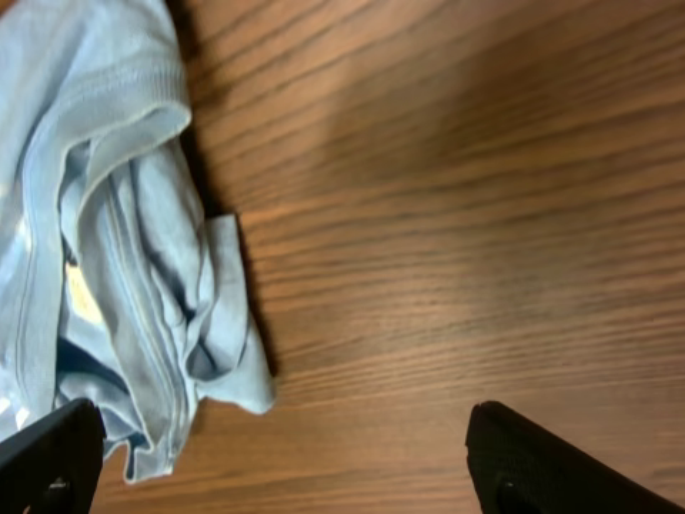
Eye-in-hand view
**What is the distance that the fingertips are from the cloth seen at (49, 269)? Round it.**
~15 cm.

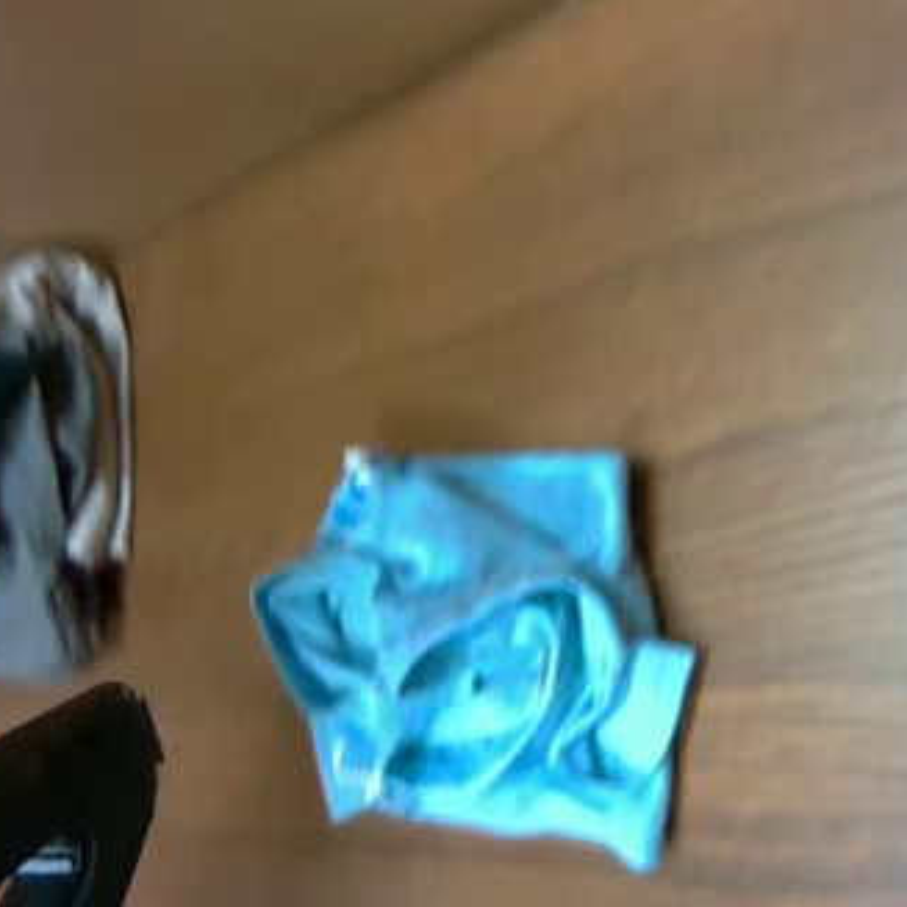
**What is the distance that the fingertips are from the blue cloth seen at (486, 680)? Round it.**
~36 cm.

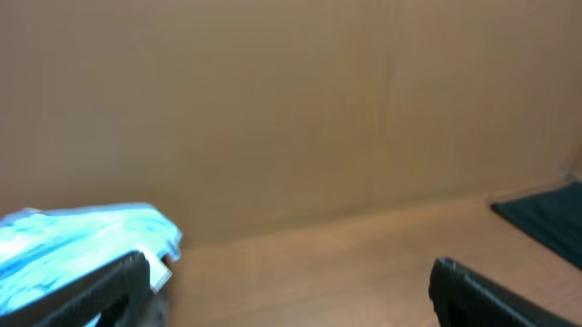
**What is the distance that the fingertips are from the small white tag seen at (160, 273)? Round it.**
~30 cm.

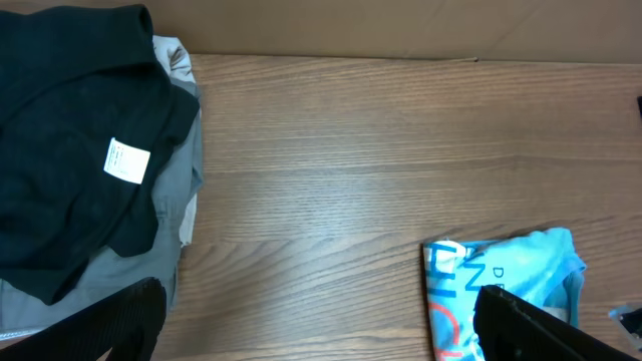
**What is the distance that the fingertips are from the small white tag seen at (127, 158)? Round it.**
~21 cm.

